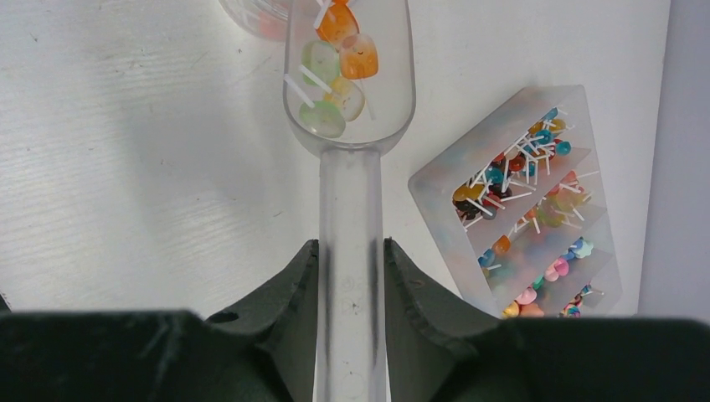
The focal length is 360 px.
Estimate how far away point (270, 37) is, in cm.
24.2
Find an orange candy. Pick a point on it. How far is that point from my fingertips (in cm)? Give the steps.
Where the fingertips would meet: pixel (352, 247), depth ≈ 14.9 cm
Orange candy: pixel (358, 60), depth ≈ 15.0 cm
Ahead = object depth - fingertip depth = 15.0 - 14.9 = 0.1 cm
Right of the fingertips ≈ 0.2 cm
Down from the fingertips ≈ -7.8 cm
Straight-line distance = sqrt(ahead^2 + right^2 + down^2) = sqrt(0.1^2 + 0.2^2 + (-7.8)^2) = 7.8 cm
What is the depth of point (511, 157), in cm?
32.2
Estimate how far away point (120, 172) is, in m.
0.223
